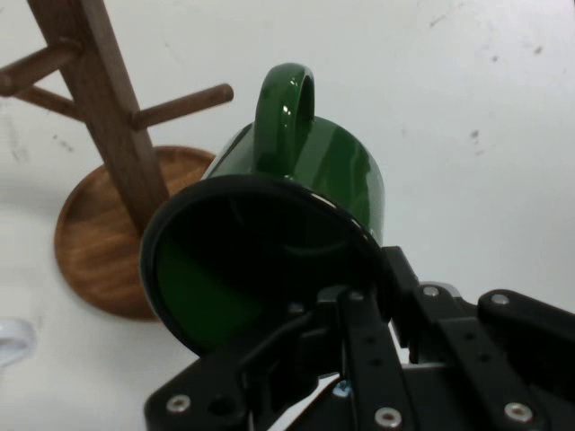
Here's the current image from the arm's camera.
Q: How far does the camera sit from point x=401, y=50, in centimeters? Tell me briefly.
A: The estimated depth of point x=401, y=50 from the camera is 53.2cm.
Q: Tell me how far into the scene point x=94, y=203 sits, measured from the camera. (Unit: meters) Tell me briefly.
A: The z-distance from the camera to point x=94, y=203 is 0.409m.
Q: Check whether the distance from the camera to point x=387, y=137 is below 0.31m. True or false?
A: false
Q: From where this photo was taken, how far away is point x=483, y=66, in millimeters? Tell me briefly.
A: The camera sees point x=483, y=66 at a depth of 527mm.
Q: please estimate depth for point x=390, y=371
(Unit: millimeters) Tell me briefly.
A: Point x=390, y=371 sits 108mm from the camera.
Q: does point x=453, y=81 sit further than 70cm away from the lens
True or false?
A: false
